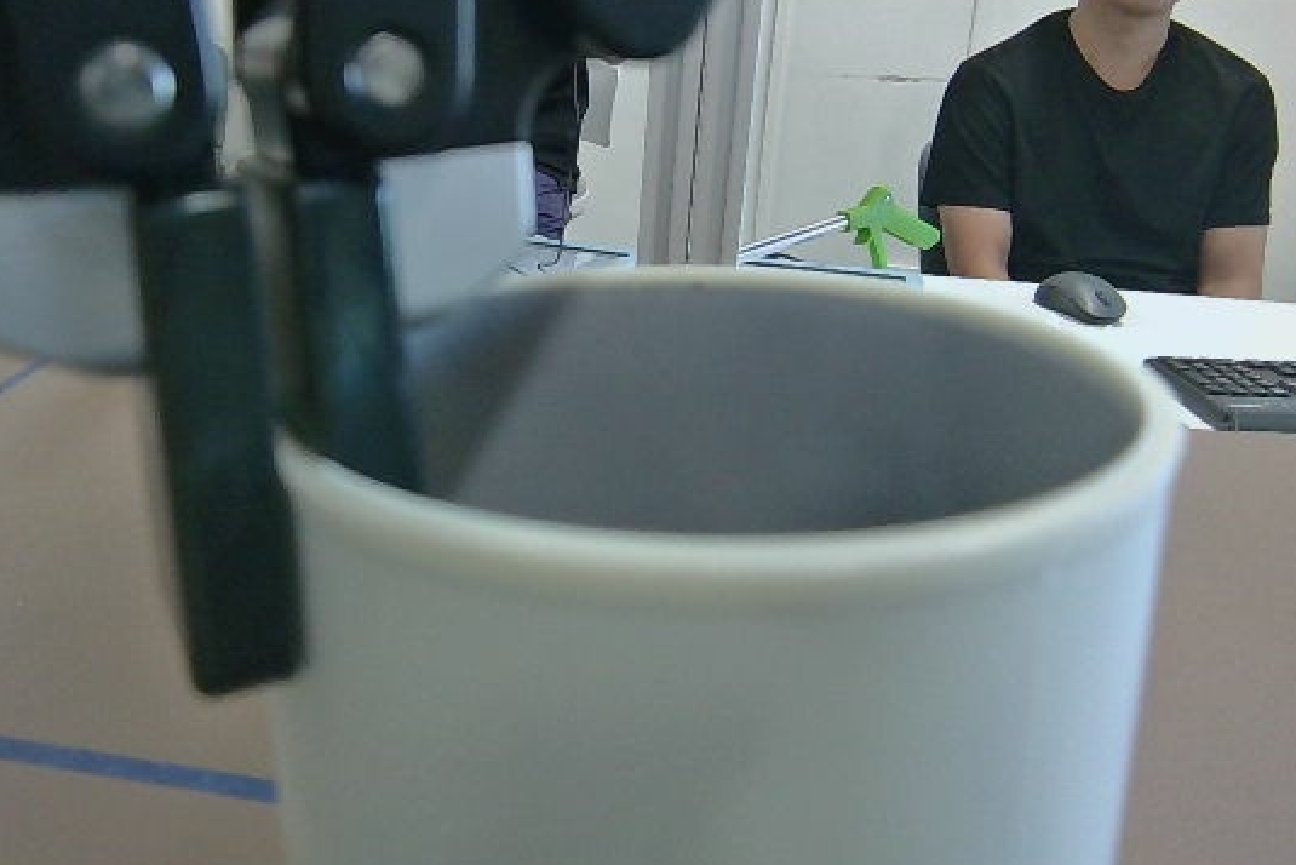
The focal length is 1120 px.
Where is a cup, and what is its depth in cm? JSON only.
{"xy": [764, 585], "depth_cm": 7.5}
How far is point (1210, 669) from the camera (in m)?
0.450
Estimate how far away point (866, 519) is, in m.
0.143
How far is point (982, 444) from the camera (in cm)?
13.0
